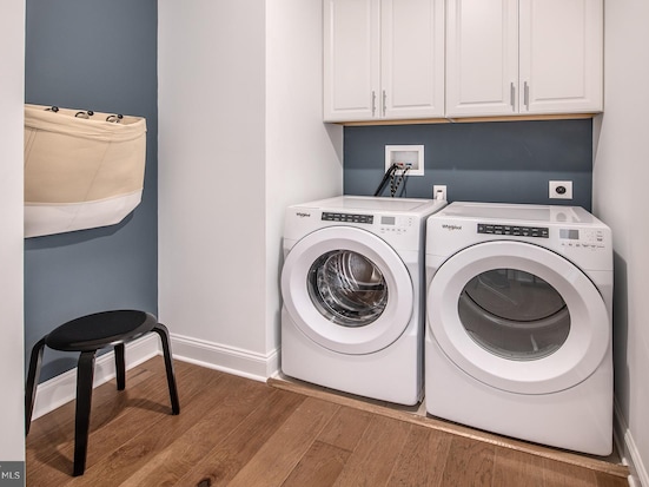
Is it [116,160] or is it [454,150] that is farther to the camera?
[454,150]

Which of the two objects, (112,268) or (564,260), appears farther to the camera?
(112,268)

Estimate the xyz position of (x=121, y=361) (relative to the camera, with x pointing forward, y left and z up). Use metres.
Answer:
(2.12, 0.94, -0.54)

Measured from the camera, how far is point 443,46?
2329 millimetres

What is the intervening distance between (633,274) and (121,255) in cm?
220

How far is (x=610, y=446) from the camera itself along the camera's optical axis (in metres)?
1.64

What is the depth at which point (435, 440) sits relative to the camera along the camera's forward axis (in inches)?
70.6

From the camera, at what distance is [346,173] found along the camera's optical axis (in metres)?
2.96

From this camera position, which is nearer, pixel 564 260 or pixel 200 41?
pixel 564 260

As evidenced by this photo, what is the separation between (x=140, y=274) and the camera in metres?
2.42

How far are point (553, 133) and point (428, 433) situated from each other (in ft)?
5.49

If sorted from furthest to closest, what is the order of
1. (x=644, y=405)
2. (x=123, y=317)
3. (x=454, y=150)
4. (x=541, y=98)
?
1. (x=454, y=150)
2. (x=541, y=98)
3. (x=123, y=317)
4. (x=644, y=405)

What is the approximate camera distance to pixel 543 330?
5.83 feet

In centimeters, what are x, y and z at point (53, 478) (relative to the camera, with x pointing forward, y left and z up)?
(152, 90, -78)

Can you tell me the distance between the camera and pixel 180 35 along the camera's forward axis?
2362 millimetres

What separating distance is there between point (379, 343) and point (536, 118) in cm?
143

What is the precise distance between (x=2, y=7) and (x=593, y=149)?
2507mm

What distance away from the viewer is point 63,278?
1.98 meters

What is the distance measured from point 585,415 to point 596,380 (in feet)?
0.45

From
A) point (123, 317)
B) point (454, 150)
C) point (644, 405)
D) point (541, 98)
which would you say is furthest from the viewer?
point (454, 150)

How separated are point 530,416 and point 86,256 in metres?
1.99

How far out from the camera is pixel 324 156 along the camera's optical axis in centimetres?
272

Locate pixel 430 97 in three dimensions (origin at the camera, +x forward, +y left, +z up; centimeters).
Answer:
(238, -55, 76)
